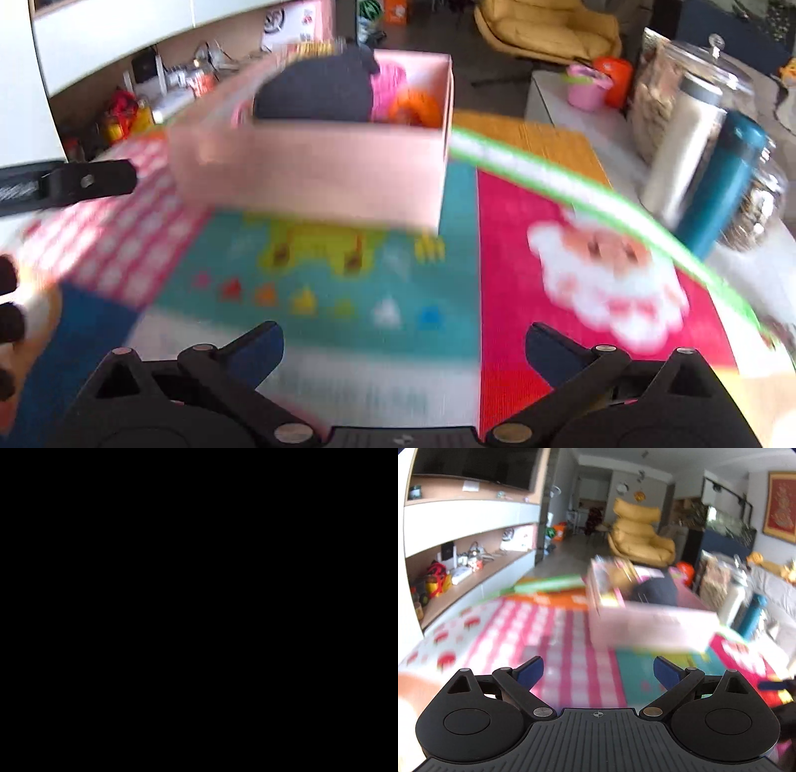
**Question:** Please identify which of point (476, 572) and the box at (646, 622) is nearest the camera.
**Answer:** the box at (646, 622)

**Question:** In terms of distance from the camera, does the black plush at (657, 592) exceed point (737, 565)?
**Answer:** no

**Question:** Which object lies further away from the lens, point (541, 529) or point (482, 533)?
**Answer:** point (541, 529)

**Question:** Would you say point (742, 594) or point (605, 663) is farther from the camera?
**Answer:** point (742, 594)

